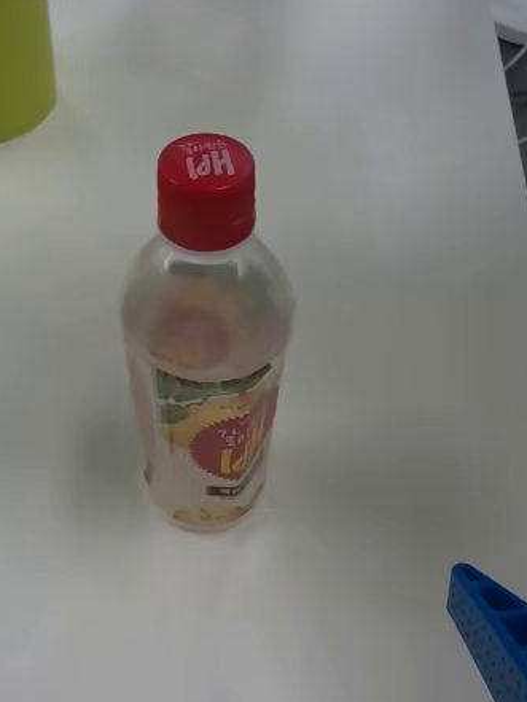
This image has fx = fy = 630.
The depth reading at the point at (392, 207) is 0.52 metres.
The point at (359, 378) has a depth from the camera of 0.41 metres.
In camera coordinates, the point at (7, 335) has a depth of 0.41 metres.
